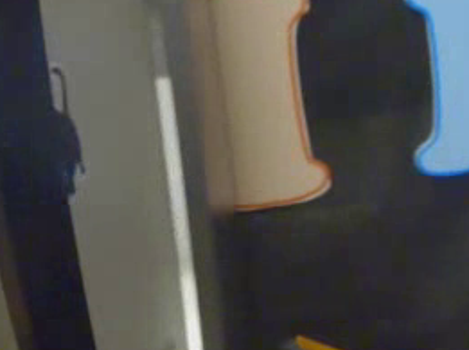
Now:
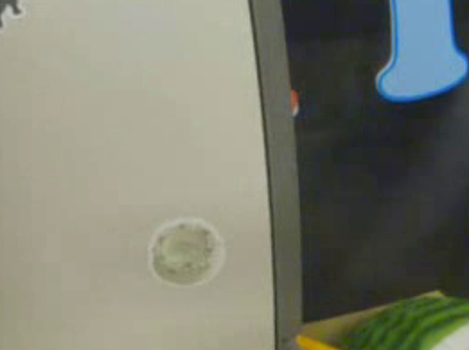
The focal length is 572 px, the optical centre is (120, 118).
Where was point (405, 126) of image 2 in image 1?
[446, 200]
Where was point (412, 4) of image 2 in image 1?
[457, 76]
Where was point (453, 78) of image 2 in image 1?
out of view
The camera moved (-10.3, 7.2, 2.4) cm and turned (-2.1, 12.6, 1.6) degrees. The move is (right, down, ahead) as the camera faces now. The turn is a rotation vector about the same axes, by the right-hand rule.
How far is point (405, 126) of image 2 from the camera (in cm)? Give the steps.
Same point in image 1: (446, 200)
Lens distortion: too large to triangulate
Estimated depth ≈ 65.7 cm
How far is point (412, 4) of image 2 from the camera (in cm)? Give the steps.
Same point in image 1: (457, 76)
Lens distortion: too large to triangulate
Estimated depth ≈ 62.8 cm
